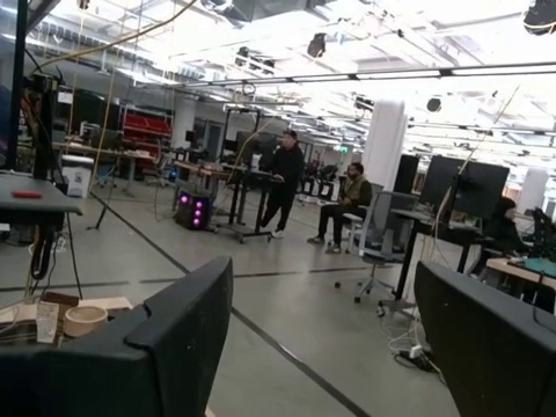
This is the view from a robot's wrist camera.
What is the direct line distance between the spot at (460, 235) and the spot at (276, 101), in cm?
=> 355.3
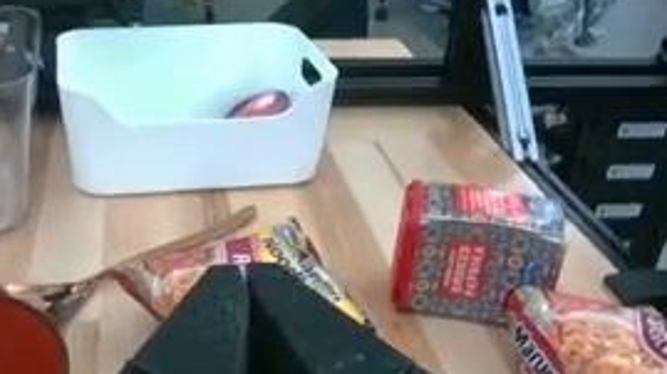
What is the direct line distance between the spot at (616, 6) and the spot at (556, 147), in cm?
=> 171.8
